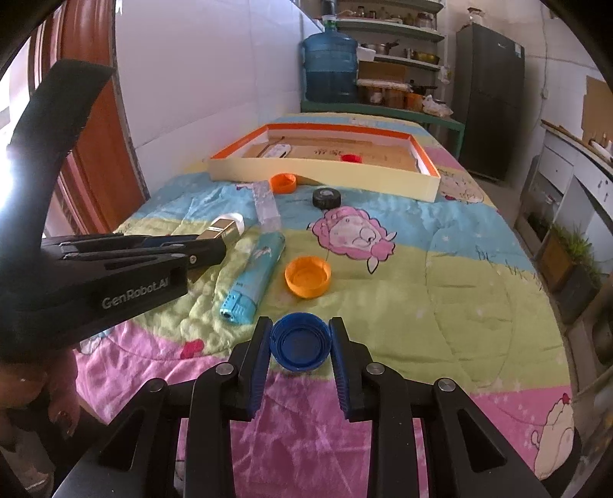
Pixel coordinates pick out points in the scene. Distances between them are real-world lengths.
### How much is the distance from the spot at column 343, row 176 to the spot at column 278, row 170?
About 7.9 centimeters.

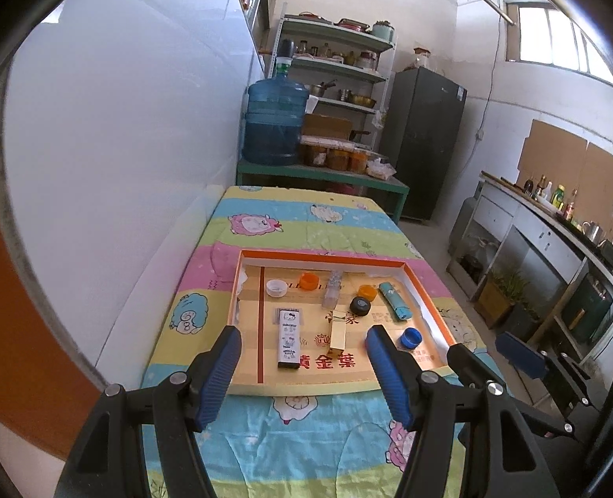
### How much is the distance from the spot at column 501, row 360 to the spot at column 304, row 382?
About 129.5 centimeters.

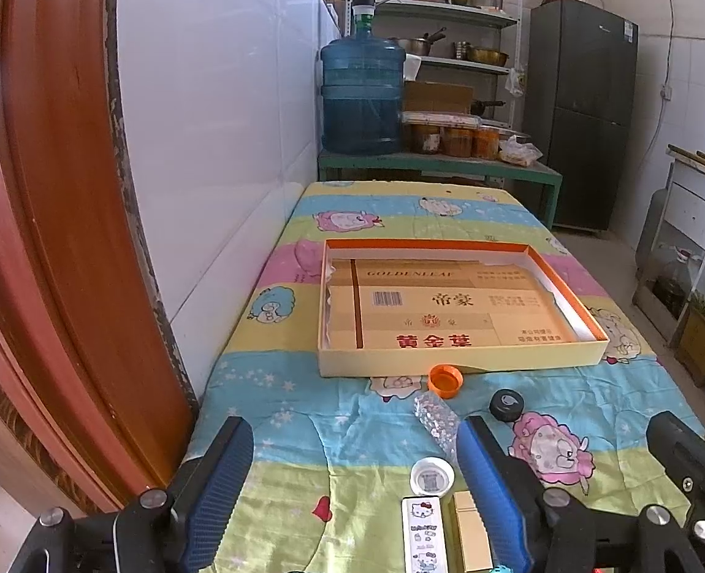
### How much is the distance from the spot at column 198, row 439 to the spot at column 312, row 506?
About 11.0 centimeters.

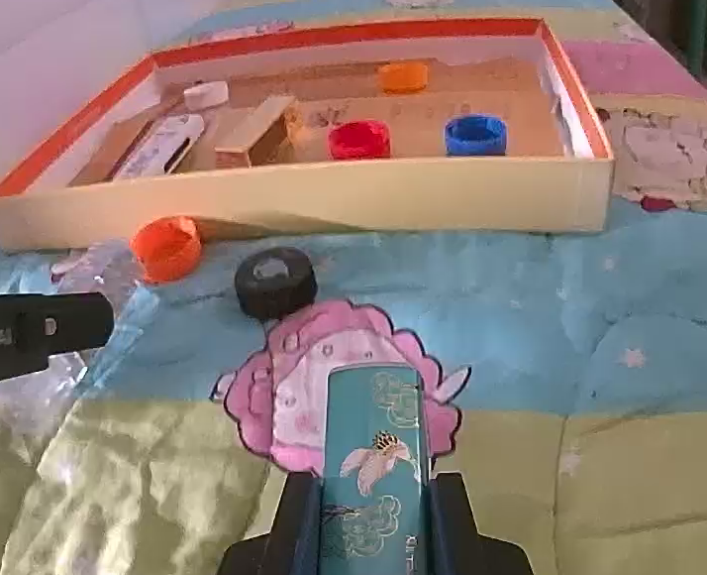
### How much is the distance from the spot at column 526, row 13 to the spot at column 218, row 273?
About 44.8 centimeters.

